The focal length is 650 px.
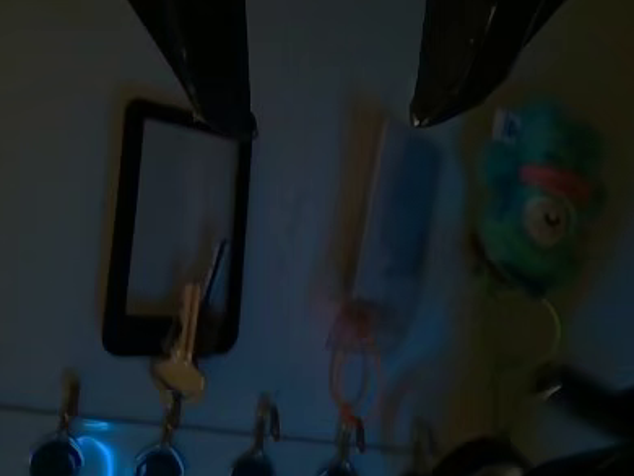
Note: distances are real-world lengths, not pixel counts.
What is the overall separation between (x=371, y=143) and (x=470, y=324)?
0.11m

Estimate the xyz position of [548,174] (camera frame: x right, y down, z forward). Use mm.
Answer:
(120, -33, 349)

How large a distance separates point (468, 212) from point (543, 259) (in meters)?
0.04

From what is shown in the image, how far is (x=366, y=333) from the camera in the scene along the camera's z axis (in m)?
0.33

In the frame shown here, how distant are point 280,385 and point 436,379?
0.281 ft

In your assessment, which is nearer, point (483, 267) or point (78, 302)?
point (78, 302)

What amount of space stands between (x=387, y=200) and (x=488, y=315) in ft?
0.28

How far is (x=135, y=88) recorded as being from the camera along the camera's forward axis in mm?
286

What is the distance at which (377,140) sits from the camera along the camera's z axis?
0.34m

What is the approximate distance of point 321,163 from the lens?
1.058ft

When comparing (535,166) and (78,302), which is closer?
(78,302)

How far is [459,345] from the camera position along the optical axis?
354mm

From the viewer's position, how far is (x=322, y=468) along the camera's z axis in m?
0.32

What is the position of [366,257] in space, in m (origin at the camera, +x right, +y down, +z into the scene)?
(0.024, 0.010, 0.333)

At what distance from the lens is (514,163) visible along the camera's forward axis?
35.4 centimetres

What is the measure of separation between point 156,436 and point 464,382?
16.2 centimetres

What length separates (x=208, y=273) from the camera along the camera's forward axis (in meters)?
0.30

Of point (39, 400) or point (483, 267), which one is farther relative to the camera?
point (483, 267)

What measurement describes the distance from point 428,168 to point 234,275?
0.12 metres

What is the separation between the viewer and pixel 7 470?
265mm

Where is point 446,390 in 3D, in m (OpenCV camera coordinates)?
(0.066, 0.079, 0.349)
